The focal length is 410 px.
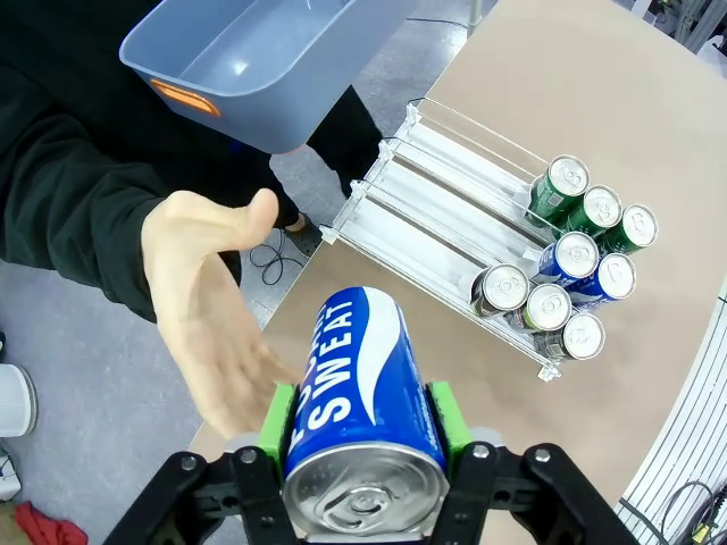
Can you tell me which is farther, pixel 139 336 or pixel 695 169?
pixel 139 336

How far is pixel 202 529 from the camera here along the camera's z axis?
0.095 m

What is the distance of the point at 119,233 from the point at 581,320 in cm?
43.8

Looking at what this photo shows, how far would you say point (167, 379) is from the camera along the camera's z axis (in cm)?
151.7

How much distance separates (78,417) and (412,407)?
2045 millimetres

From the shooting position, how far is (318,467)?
101 mm

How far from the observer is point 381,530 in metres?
0.109

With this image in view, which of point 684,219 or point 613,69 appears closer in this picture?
point 684,219

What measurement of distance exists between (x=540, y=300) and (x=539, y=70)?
43.2 centimetres

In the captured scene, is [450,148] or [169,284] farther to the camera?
[450,148]

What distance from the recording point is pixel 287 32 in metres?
0.420

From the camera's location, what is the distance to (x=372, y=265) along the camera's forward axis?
1.889 feet

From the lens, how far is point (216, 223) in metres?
0.198

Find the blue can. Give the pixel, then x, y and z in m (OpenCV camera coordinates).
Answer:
[360,392], at (-0.001, 0.035, 0.120)

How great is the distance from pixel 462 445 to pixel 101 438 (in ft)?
6.446

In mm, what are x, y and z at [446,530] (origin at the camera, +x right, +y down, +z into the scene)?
(18, 56, 76)

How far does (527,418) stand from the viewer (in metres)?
0.510

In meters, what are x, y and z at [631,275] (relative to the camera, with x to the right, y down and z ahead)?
(0.298, 0.000, 0.391)
